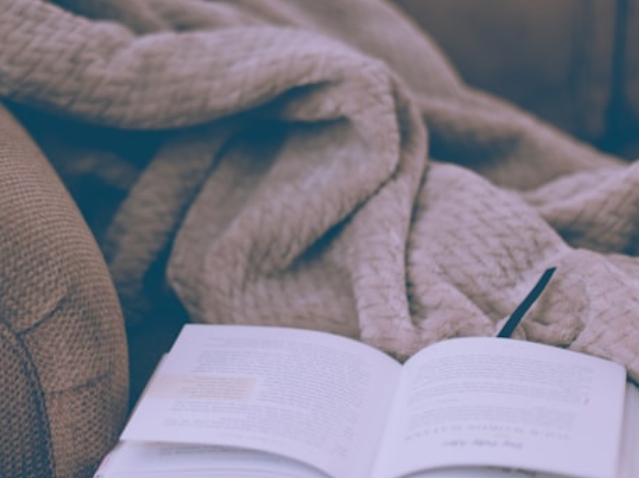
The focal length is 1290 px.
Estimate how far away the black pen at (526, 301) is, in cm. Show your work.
Edge pixels: (553, 266), (501, 338)
True size parallel to the image plane ≈ 6.1 cm
Size in the image = √((553 − 501)² + (338 − 266)²) = 89 px
Distance from the camera = focal length × true size / size in the image = 1290 × 6.1 / 89 = 88.4 cm
